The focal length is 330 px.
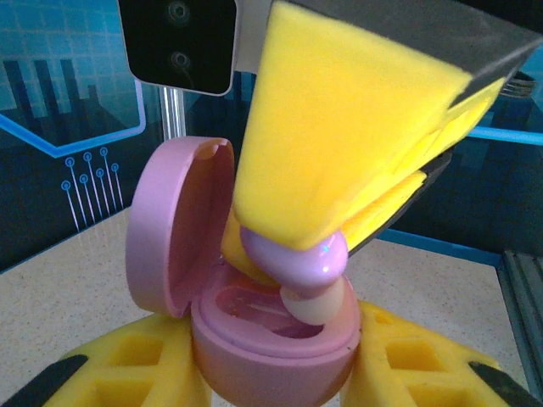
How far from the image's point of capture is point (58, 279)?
49.2 centimetres

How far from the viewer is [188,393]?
0.194ft

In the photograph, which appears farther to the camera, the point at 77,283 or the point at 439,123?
the point at 77,283

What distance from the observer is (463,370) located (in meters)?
0.057

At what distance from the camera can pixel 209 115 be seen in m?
0.760

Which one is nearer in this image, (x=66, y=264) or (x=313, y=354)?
(x=313, y=354)

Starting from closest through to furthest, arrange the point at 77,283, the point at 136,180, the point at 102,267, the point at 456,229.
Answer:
the point at 77,283, the point at 102,267, the point at 456,229, the point at 136,180

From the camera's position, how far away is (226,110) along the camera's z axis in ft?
2.418

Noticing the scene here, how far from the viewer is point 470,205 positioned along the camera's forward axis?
59.5 cm

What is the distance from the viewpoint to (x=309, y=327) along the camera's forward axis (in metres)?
0.067

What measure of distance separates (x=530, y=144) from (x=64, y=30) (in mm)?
779

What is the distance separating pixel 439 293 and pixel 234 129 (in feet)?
1.699

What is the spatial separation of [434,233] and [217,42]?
633 mm

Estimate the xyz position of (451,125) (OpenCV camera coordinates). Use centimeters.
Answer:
(3.4, -1.5, 6.2)

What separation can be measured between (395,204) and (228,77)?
0.082 metres

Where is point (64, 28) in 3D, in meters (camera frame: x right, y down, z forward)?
(-0.339, -0.287, 0.537)

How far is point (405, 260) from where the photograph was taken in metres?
0.562
